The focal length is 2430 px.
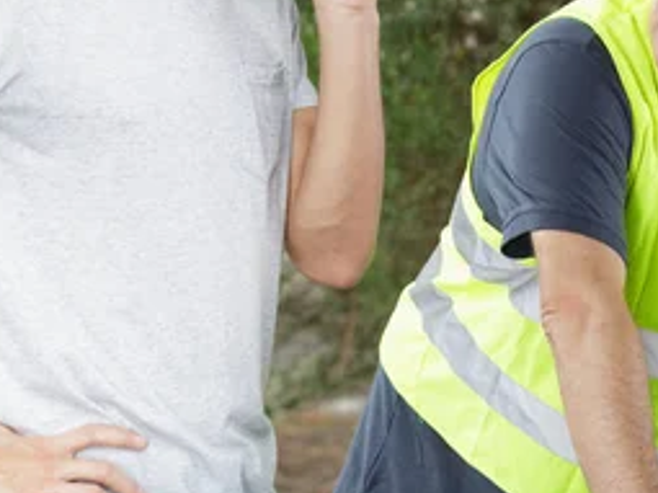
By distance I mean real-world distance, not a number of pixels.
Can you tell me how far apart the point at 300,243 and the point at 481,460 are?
41 cm

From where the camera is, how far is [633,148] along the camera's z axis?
3147mm

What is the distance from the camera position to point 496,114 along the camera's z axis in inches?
125

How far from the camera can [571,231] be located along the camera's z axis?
294 cm

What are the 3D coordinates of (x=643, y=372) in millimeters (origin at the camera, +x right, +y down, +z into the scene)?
(377, 151, 2904)

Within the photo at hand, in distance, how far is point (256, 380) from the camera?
3.00m

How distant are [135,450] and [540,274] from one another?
0.53 m

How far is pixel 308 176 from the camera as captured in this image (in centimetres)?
315

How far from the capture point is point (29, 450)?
2.80 metres

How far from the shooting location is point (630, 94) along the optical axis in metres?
3.13

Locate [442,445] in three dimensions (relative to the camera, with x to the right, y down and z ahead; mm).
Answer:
(157, 275, 3375)

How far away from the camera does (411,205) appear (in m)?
7.12

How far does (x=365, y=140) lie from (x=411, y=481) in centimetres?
54

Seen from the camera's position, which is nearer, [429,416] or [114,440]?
[114,440]

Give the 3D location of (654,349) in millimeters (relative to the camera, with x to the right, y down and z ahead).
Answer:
(434, 138, 3242)

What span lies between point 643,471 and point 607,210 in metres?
0.35

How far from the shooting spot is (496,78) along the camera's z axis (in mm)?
3283

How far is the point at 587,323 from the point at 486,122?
0.41m

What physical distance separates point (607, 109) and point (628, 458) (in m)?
0.48
